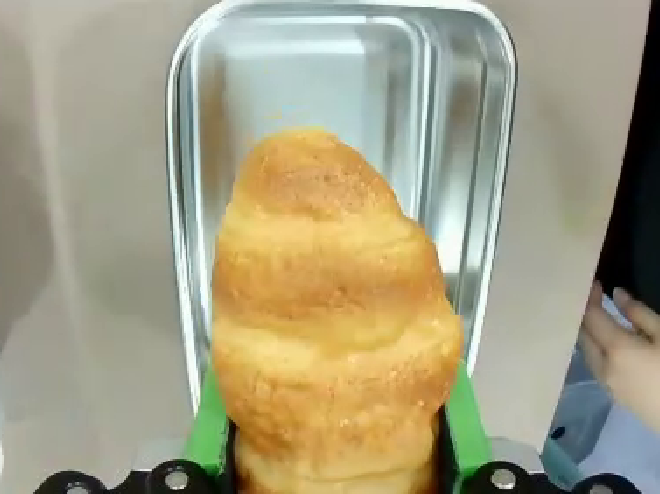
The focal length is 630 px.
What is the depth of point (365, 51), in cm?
26.3
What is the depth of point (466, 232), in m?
0.271
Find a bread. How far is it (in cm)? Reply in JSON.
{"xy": [330, 363], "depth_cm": 10.7}
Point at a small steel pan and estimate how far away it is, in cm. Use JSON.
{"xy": [305, 65], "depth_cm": 25.9}
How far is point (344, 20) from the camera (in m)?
0.251
